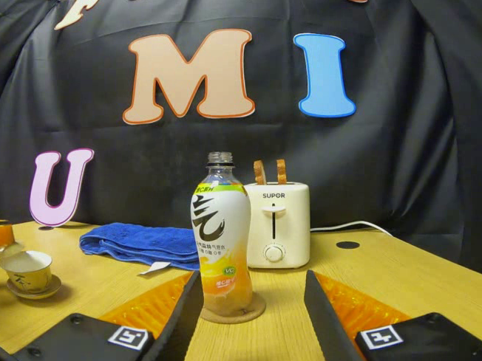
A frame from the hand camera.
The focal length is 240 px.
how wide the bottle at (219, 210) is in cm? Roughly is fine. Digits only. 6
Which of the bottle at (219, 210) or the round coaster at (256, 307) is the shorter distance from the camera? bottle
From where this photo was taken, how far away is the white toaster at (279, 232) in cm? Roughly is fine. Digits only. 39
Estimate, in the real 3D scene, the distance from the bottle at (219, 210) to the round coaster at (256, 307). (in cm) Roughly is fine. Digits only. 16
